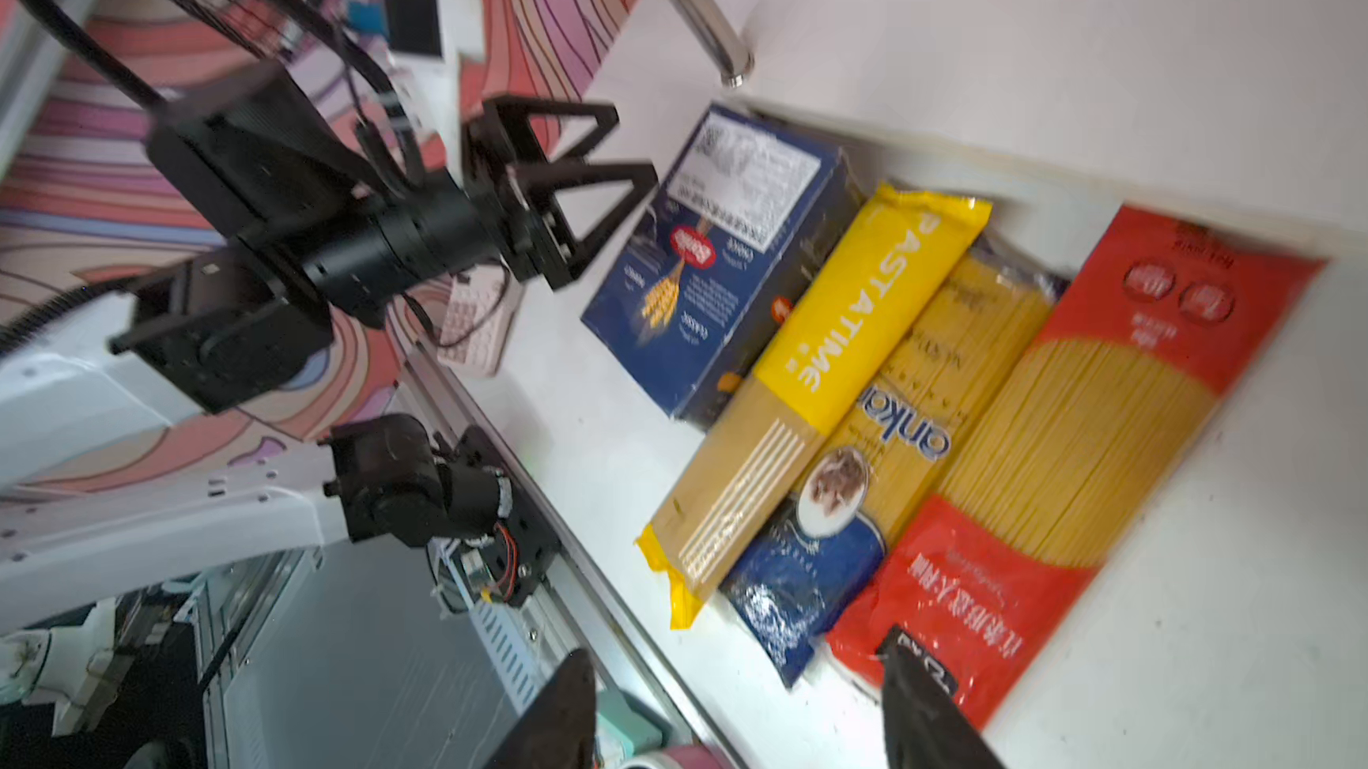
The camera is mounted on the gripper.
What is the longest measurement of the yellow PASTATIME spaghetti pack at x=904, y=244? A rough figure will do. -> 29 cm
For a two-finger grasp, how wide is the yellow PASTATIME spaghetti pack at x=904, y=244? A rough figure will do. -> 7 cm
